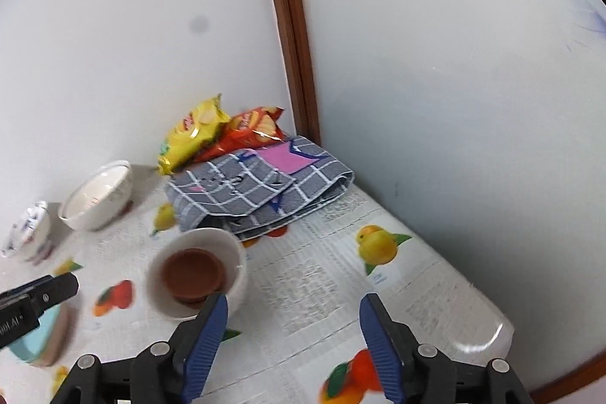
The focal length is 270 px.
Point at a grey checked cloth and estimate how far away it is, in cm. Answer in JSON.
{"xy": [236, 192], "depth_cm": 40.2}
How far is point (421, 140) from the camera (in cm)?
39.8
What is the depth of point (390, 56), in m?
0.35
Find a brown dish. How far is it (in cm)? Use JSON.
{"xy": [193, 274], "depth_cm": 27.8}
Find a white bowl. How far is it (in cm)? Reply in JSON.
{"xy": [114, 196], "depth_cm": 41.1}
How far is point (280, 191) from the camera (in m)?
0.38
